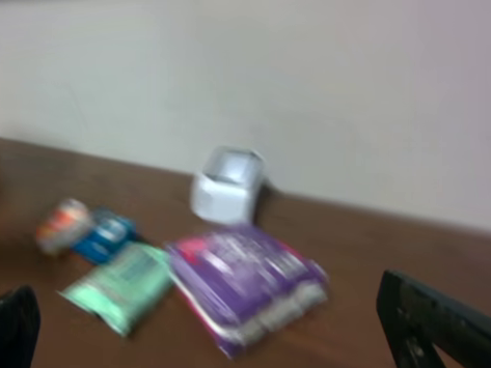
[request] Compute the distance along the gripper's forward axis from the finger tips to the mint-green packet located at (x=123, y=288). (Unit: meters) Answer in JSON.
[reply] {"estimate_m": 0.201}
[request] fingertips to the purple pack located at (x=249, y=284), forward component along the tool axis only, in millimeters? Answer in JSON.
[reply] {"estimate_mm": 176}
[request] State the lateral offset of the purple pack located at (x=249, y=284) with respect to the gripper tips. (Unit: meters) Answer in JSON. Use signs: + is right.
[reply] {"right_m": 0.046}
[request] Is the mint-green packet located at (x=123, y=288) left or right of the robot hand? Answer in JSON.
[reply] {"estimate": "left"}
